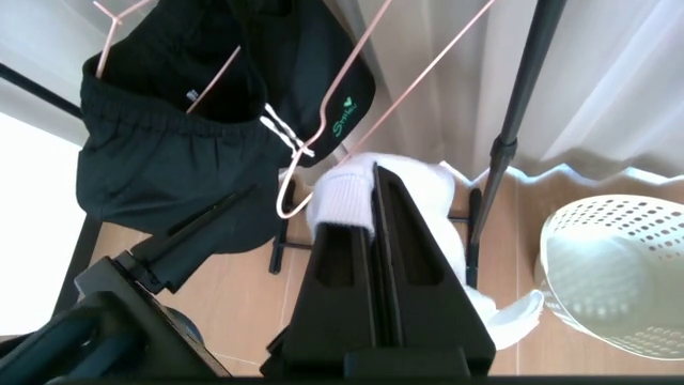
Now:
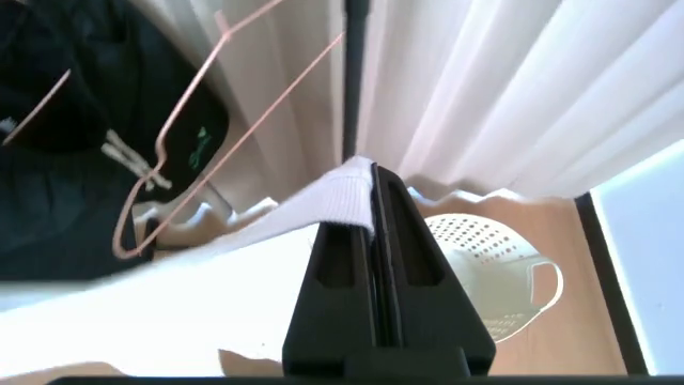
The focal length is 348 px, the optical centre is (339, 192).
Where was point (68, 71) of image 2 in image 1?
[239, 46]
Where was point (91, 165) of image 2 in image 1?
[250, 134]
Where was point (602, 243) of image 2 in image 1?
out of view
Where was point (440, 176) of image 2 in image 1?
[611, 151]
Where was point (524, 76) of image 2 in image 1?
out of view
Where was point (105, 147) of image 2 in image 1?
[262, 118]
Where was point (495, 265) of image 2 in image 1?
[681, 263]
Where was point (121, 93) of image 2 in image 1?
[276, 62]
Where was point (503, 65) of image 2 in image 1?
out of view
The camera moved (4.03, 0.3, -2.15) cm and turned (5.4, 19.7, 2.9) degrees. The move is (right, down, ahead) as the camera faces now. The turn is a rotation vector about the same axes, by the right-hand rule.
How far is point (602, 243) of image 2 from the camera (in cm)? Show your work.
In image 1: out of view, so can't triangulate
Depth ≈ 130.5 cm
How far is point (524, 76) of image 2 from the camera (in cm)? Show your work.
In image 1: out of view, so can't triangulate
Depth ≈ 74.2 cm
